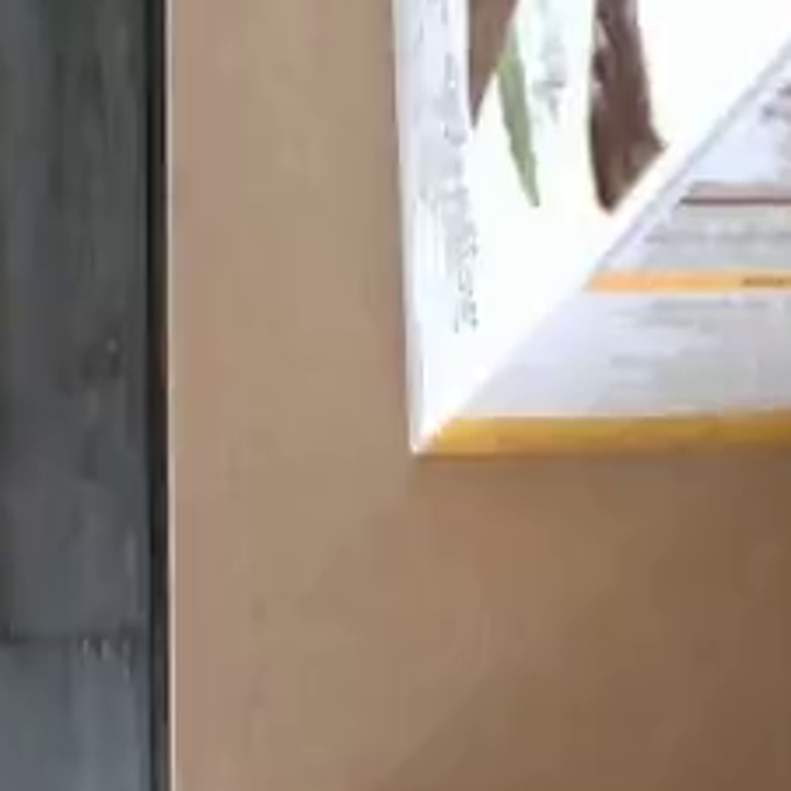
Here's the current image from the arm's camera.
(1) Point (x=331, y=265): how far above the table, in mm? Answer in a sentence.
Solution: Point (x=331, y=265) is 0 mm above the table.
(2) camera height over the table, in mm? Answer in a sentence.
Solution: The camera is 258 mm above the table.
